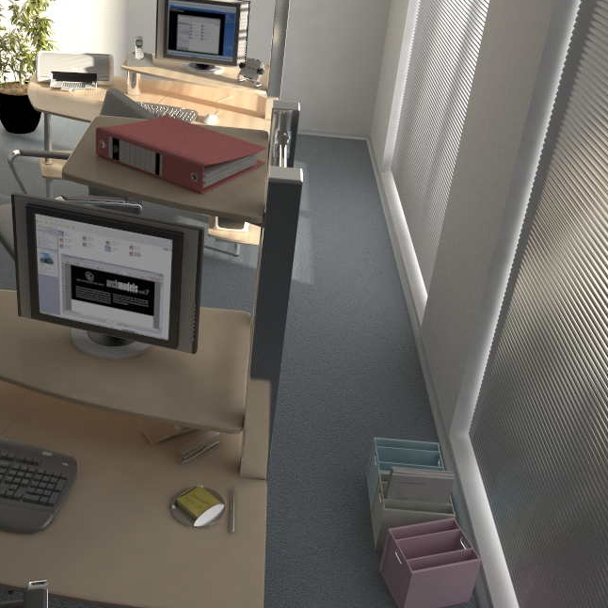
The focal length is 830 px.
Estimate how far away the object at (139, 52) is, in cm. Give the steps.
Edge pixels: (139, 35), (139, 66)
True size ≈ 17.3 cm
Size in pixels = 66 − 35 = 31 px
Distance from the camera = focal length × true size / size in pixels = 830 × 17.3 / 31 = 463.2 cm
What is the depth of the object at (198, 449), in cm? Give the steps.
Edge pixels: (178, 459), (220, 434)
True size ≈ 12.8 cm
Size in pixels = √((220 − 178)² + (459 − 434)²) = 49 px
Distance from the camera = focal length × true size / size in pixels = 830 × 12.8 / 49 = 216.8 cm
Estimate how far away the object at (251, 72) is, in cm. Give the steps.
Edge pixels: (256, 59), (249, 81)
True size ≈ 13.0 cm
Size in pixels = √((256 − 249)² + (81 − 59)²) = 23 px
Distance from the camera = focal length × true size / size in pixels = 830 × 13.0 / 23 = 469.1 cm
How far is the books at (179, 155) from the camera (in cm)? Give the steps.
Edge pixels: (101, 126), (243, 171)
True size ≈ 36.2 cm
Size in pixels = √((243 − 101)² + (171 − 126)²) = 149 px
Distance from the camera = focal length × true size / size in pixels = 830 × 36.2 / 149 = 201.7 cm
